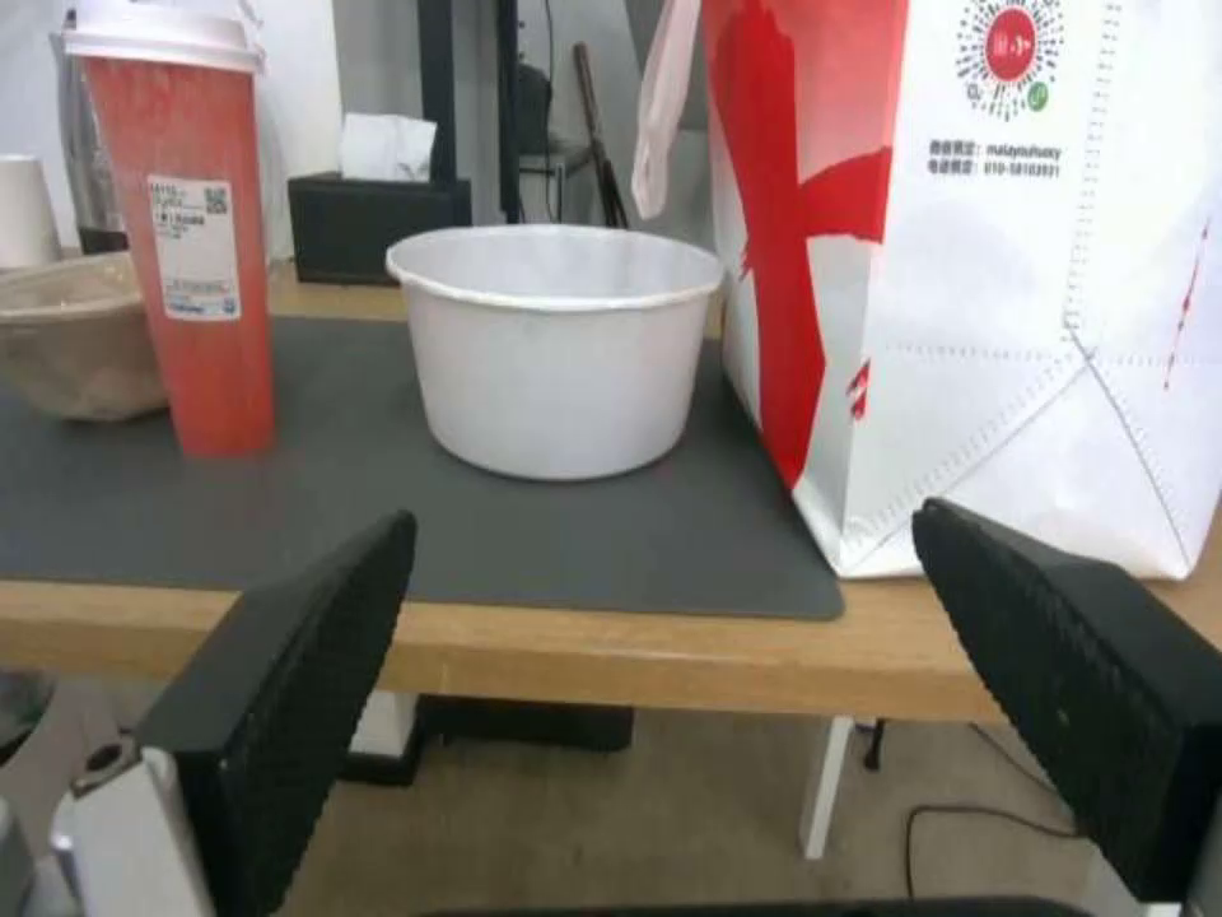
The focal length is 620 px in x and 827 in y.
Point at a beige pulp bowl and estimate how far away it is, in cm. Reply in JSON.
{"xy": [70, 334], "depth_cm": 37.2}
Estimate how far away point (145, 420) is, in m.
0.427
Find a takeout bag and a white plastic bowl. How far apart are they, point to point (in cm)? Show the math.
Takeout bag: pixel (1006, 273), depth ~ 28.5 cm
White plastic bowl: pixel (556, 345), depth ~ 34.4 cm
Difference across the image ~ 21.5 cm
Depth difference = 34.4 - 28.5 = 5.9 cm
Straight-line distance = sqrt(difference across the image**2 + depth difference**2) = sqrt(21.5**2 + 5.9**2) = 22.3 cm
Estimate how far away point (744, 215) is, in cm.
36.0
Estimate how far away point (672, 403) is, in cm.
40.6
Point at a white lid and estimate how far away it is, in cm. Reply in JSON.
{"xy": [163, 38], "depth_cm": 30.7}
